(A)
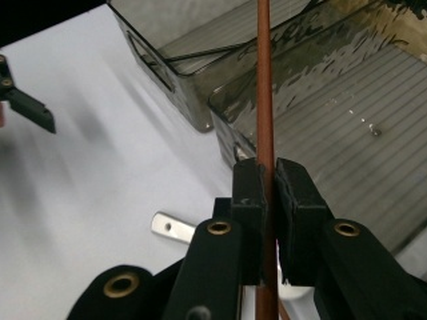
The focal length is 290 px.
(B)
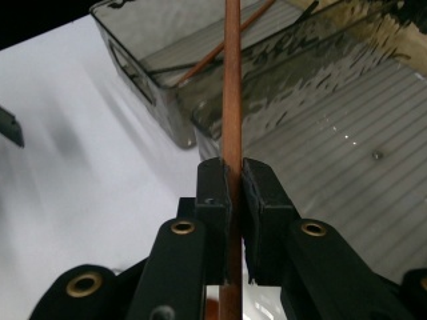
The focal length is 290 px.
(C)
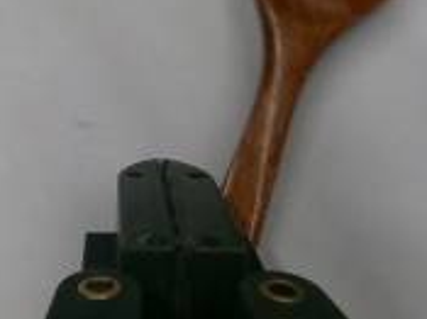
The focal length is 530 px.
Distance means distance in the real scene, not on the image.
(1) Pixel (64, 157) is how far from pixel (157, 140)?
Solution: approximately 2.1 cm
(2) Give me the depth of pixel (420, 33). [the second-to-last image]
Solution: approximately 28.6 cm
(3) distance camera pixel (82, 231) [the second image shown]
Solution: approximately 22.8 cm
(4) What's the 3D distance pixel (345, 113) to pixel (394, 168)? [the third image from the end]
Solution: approximately 7.0 cm
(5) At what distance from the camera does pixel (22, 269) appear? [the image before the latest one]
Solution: approximately 21.5 cm
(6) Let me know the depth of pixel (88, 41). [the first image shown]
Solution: approximately 40.0 cm
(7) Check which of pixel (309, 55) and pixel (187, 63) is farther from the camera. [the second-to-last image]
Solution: pixel (187, 63)
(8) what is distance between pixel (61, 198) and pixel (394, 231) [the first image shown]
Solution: approximately 28.7 cm
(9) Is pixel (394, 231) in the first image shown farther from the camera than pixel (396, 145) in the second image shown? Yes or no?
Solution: no
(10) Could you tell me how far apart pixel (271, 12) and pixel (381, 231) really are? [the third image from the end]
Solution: approximately 30.0 cm
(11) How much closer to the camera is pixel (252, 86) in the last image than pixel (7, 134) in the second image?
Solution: 8.7 cm
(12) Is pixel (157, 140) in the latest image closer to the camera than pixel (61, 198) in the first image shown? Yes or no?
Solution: yes
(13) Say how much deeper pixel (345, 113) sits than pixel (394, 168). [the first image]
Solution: approximately 3.8 cm
